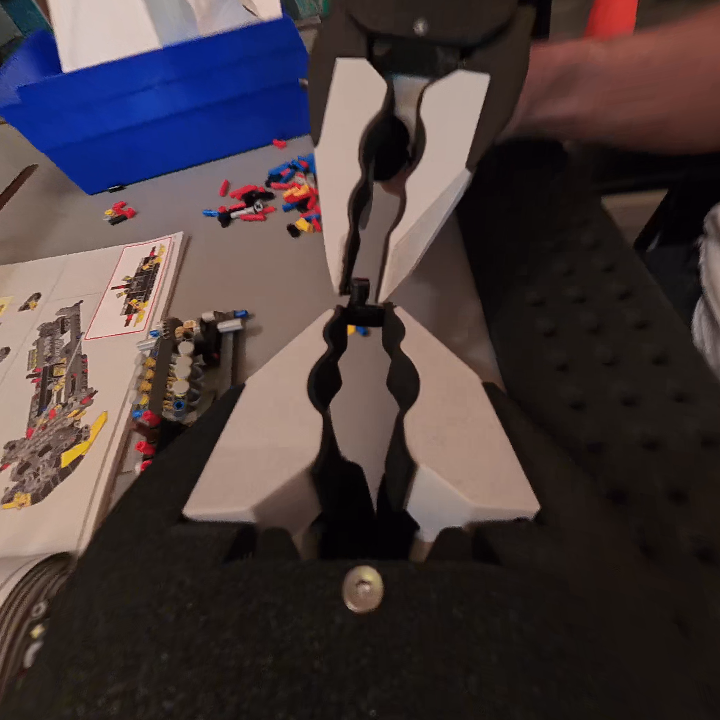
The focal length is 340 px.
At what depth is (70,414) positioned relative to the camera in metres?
0.229

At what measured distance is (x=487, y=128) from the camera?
0.440ft

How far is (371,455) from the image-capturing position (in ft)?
0.624

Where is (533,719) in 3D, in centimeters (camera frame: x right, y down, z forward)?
(2.0, 4.1, 3.9)

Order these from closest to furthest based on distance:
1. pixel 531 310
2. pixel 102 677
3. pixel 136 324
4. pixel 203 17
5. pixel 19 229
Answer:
pixel 102 677, pixel 531 310, pixel 136 324, pixel 203 17, pixel 19 229

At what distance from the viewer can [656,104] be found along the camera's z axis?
225mm

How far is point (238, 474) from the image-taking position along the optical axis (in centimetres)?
7.2

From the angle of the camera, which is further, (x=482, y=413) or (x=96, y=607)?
(x=482, y=413)

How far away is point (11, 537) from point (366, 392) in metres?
0.208

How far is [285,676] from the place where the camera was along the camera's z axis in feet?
0.141

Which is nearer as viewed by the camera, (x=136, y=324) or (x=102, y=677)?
(x=102, y=677)

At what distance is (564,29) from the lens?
6.878 feet

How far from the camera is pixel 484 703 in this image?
0.133ft

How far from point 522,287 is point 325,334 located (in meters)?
0.149

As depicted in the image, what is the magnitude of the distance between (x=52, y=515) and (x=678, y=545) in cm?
30.2

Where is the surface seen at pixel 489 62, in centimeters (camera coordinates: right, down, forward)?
(5.3, -12.2, 13.6)

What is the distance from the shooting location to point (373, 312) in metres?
0.137

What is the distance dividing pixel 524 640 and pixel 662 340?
0.196 metres

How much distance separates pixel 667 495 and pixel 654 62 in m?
0.269

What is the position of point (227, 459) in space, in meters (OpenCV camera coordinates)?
(-0.028, 0.021, 0.075)

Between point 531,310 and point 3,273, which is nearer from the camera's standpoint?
point 531,310

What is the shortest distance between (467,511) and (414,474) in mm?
12

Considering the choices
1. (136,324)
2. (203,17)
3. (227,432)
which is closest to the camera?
(227,432)
